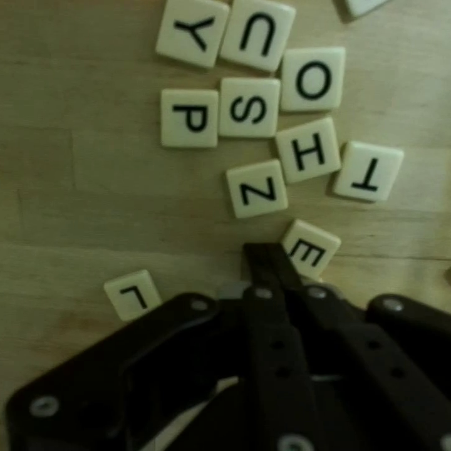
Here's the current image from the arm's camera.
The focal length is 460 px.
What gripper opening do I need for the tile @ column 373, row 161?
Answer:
1.9 cm
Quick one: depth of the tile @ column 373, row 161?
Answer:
15.3 cm
